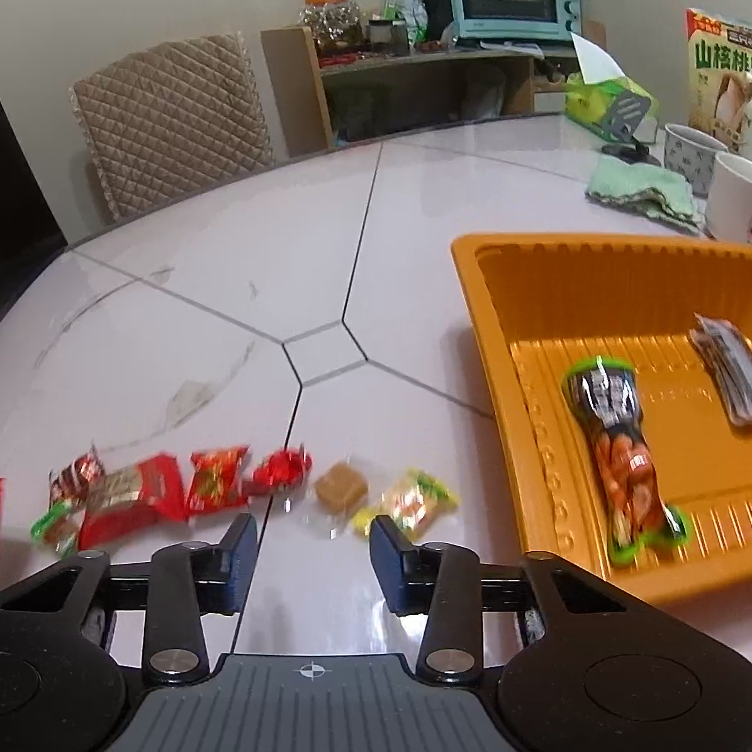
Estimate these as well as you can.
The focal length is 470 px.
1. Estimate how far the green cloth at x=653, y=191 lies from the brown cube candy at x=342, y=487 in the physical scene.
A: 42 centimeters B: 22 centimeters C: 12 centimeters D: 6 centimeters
A
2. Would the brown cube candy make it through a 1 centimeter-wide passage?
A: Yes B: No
B
